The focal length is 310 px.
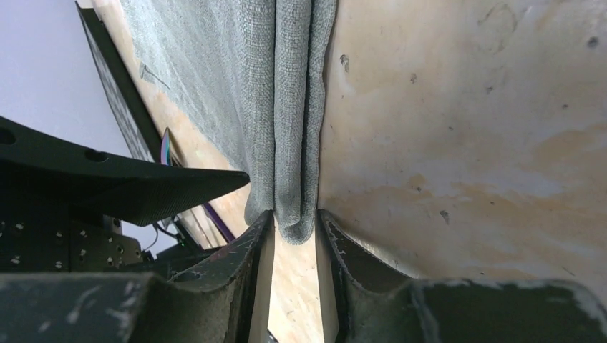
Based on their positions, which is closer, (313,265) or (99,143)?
(313,265)

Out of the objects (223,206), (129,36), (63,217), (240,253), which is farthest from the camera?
(129,36)

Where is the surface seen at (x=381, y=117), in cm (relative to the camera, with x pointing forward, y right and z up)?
(9.2, 2.3, 1.7)

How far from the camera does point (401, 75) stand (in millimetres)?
81

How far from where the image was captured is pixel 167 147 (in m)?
0.361

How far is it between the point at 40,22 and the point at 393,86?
2.615 feet

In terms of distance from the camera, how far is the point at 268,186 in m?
0.148

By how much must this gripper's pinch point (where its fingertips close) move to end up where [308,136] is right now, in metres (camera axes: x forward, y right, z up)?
(-0.026, 0.006, 0.035)

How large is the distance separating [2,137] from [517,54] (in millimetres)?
175

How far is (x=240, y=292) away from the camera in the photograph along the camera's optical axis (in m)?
0.067

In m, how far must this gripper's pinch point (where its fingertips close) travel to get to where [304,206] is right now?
0.007

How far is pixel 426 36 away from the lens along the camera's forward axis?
0.072 metres

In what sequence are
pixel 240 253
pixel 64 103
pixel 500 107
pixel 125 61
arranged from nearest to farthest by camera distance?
pixel 500 107, pixel 240 253, pixel 125 61, pixel 64 103

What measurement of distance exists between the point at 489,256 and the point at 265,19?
0.322ft

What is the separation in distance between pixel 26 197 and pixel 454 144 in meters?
0.170

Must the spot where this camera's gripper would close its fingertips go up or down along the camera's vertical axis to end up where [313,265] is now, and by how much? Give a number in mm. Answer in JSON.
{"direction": "down", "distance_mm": 34}

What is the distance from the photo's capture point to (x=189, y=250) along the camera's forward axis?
1.910ft

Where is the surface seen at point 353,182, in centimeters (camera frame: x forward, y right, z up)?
(11.6, 1.9, -0.3)

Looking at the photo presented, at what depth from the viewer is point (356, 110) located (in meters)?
0.100

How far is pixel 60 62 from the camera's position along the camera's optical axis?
0.634m

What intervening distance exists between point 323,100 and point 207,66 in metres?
0.104

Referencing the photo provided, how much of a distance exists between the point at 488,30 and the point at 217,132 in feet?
0.606

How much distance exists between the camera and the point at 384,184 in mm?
103

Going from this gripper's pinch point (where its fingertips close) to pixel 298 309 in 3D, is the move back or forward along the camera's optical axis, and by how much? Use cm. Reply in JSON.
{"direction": "forward", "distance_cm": 9.2}

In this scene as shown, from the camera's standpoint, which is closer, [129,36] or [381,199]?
[381,199]

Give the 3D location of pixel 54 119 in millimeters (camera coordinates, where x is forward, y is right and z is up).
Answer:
(654, -534, 116)

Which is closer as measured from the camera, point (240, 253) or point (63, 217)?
point (240, 253)
